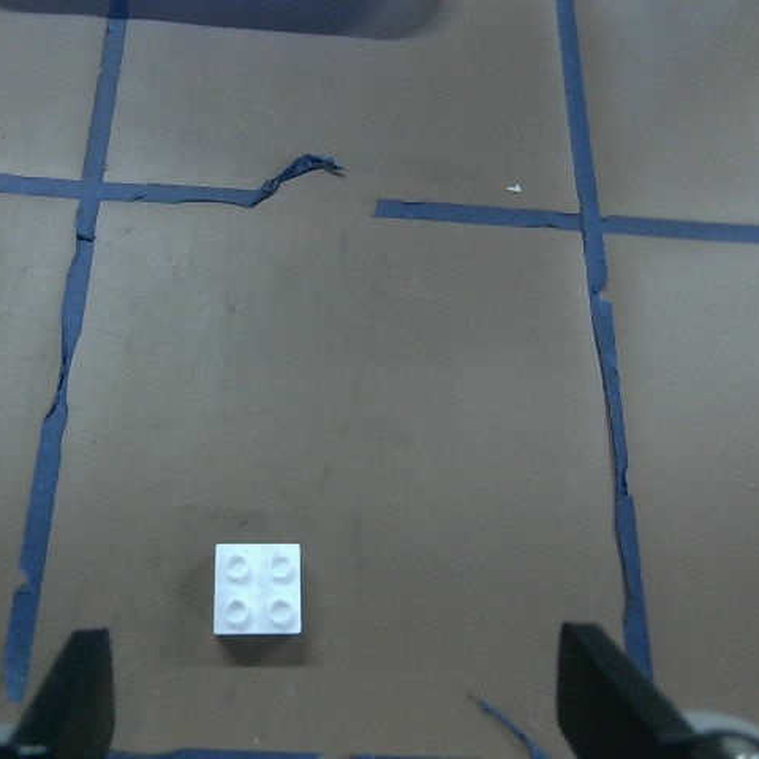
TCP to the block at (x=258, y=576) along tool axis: 107 millimetres
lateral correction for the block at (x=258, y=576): left
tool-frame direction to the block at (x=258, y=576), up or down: down
